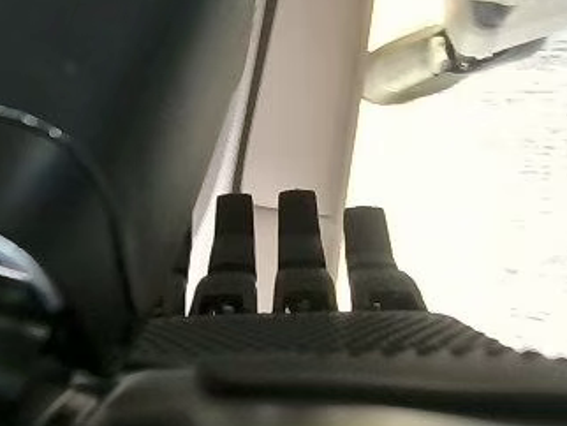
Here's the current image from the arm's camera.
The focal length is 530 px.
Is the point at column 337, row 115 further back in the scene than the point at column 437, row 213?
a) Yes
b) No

b) No

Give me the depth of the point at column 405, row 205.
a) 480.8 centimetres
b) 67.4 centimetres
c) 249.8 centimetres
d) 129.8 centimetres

b) 67.4 centimetres

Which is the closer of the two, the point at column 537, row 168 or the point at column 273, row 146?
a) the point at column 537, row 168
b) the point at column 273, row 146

b) the point at column 273, row 146

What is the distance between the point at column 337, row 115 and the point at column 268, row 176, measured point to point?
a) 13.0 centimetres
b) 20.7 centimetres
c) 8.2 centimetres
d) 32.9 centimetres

c) 8.2 centimetres

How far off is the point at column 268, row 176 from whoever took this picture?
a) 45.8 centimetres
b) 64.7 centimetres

a) 45.8 centimetres

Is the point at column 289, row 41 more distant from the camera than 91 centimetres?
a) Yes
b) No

b) No

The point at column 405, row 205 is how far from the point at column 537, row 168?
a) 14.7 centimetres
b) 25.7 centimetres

a) 14.7 centimetres

